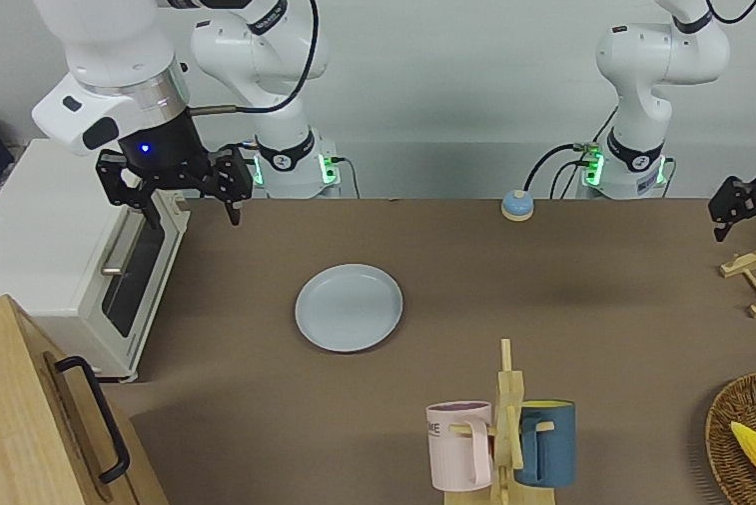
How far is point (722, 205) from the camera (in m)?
0.78
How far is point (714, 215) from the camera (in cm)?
79.9
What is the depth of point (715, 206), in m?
0.81
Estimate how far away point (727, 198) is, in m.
0.77
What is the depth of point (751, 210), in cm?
78.1
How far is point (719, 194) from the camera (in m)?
0.79
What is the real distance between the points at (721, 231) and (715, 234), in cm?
0.9
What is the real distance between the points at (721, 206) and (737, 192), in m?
0.03
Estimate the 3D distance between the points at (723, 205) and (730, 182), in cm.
3.0
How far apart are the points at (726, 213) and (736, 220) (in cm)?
2.2
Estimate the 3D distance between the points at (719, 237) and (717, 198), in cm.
6.4
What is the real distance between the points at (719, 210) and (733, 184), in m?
0.04
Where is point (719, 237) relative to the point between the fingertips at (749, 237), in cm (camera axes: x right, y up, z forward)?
-4.9, -0.2, -1.8
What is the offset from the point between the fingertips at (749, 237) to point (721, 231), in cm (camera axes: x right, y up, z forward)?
-4.8, 0.5, -2.3
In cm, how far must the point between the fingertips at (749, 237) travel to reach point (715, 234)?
5.7
